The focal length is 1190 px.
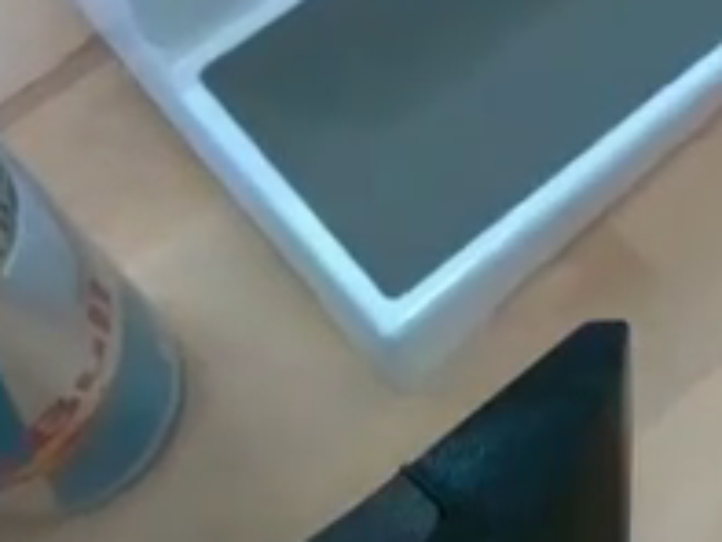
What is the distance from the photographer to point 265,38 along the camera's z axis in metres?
0.26

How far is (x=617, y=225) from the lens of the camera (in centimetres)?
28.8

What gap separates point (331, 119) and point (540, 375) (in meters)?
0.17

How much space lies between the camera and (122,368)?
229 mm

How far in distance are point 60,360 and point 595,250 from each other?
0.447ft

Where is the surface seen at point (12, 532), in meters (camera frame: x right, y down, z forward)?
(-0.069, 0.054, 0.279)

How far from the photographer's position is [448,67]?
26.0 cm

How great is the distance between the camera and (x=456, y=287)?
24.8 centimetres

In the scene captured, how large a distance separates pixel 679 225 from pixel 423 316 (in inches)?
3.10

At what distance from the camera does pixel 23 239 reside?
0.17 m

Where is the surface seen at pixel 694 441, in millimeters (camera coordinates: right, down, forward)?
(78, 41, 275)

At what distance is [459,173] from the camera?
254 millimetres

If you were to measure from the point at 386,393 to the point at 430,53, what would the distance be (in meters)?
0.08

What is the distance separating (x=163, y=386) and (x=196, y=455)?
0.079ft

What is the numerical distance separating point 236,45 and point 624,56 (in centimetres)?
8.3

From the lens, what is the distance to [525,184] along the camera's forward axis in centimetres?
25.3

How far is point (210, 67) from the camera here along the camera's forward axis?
26.1cm

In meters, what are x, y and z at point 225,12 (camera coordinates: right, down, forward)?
(-0.027, -0.054, 0.258)

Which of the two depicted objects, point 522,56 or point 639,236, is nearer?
point 522,56
